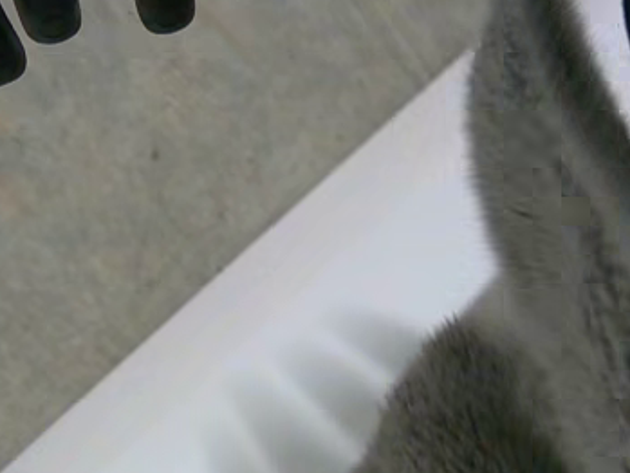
Query: how far between the spot at pixel (305,435) and the spot at pixel (251,82)
In millimetres, please.
Result: ~339 mm
Query: how far between the spot at pixel (226,318) and the spot at pixel (612,38)
In millimetres, please.
Result: ~273 mm
Query: how far between the spot at pixel (345,118) and the spot at pixel (293,293)
In millimetres, please.
Result: ~214 mm
Query: Tell me if the spot at pixel (226,318) is nearer to the camera than 600 mm. Reply YES or NO.
Result: YES
Query: Find the depth of the spot at pixel (251,82). In millimetres, please.
Result: ~541 mm
Query: Please determine whether the spot at pixel (612,38) is closer to the camera than the spot at pixel (345,118). Reply YES or NO.
Result: YES
Query: what is distance of the spot at pixel (94,4) to the camera
In millimetres, please.
Result: ~499 mm
